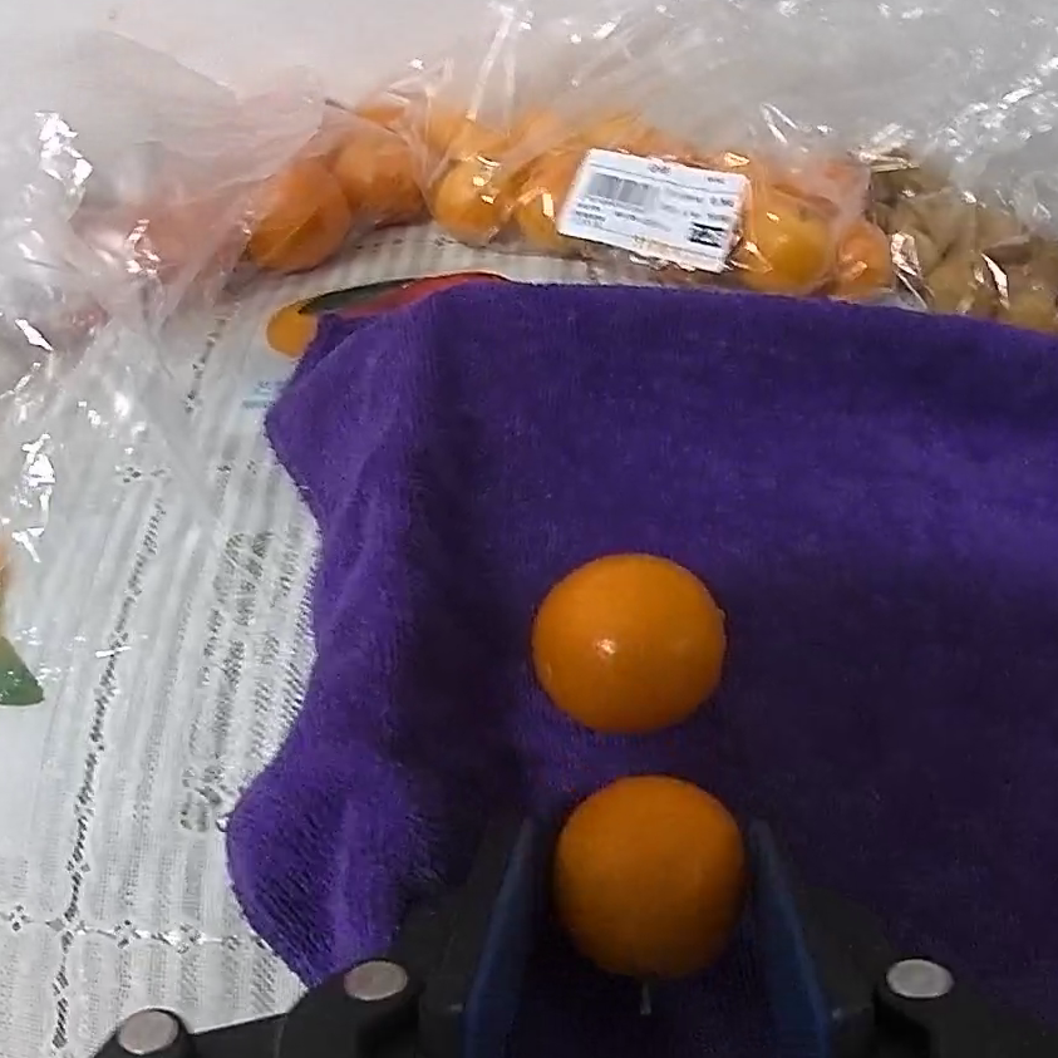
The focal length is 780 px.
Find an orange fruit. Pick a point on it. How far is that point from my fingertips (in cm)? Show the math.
Where the fingertips would meet: pixel (643, 840), depth ~ 13.1 cm
Orange fruit: pixel (645, 864), depth ~ 10.8 cm
Ahead = object depth - fingertip depth = 10.8 - 13.1 = -2.3 cm
Right of the fingertips ~ 0.0 cm
Down from the fingertips ~ -0.2 cm
Total distance = sqrt(ahead**2 + right**2 + down**2) = sqrt((-2.3)**2 + 0.0**2 + (-0.2)**2) = 2.3 cm
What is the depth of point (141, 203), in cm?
15.6
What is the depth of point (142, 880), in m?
0.123
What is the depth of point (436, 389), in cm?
15.5
